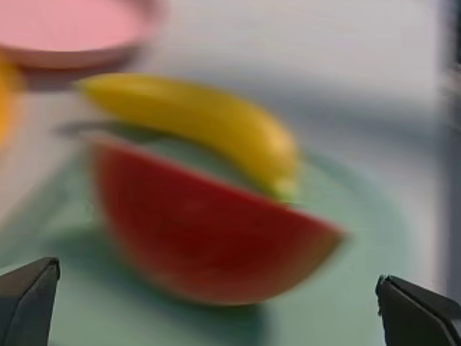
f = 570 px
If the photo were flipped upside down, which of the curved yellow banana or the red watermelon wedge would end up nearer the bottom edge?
The curved yellow banana
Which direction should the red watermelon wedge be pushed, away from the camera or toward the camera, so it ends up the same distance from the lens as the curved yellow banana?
Away from the camera
